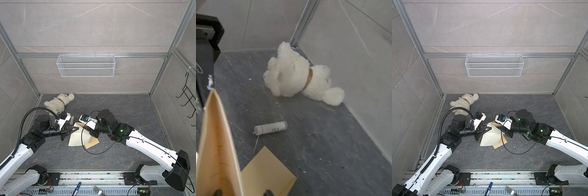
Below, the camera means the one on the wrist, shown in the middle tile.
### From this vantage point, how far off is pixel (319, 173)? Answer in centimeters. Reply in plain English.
Depth: 43.2 centimeters.

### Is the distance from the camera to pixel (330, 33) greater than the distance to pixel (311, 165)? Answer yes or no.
yes

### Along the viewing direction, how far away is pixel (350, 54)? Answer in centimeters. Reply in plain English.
Estimated at 66.4 centimeters.

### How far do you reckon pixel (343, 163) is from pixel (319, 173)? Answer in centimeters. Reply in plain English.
About 9.0 centimeters apart.

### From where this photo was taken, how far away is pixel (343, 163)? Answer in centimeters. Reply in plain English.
Somewhere near 48.8 centimeters.

